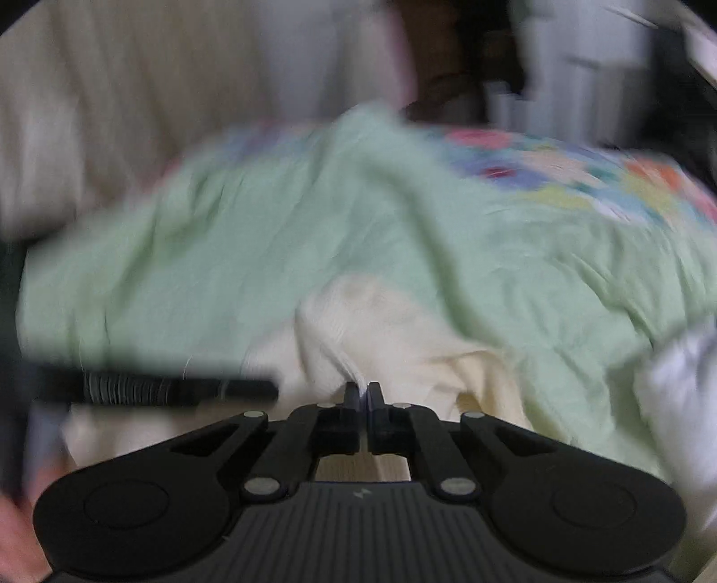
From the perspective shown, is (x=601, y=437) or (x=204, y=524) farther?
(x=601, y=437)

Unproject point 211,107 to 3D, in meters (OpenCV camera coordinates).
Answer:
(-0.631, -0.871, 1.150)

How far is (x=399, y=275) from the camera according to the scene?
281 mm

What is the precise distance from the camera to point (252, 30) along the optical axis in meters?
1.09

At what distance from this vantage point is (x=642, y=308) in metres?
0.23

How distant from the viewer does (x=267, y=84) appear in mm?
1313

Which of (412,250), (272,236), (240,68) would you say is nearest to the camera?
(412,250)

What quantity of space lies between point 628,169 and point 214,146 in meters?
1.02

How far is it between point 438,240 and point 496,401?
0.554 ft

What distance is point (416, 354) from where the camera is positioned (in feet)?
0.59

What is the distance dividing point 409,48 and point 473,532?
108.3 centimetres

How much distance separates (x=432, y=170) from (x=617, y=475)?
1.038 ft

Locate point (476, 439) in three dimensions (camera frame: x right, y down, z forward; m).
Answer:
(0.029, 0.031, 0.074)

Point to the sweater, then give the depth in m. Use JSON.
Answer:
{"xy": [381, 323], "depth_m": 0.187}

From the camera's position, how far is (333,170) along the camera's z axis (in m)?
0.34

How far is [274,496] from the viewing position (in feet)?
0.17

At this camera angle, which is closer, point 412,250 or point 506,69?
point 412,250

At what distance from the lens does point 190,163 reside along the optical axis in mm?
728
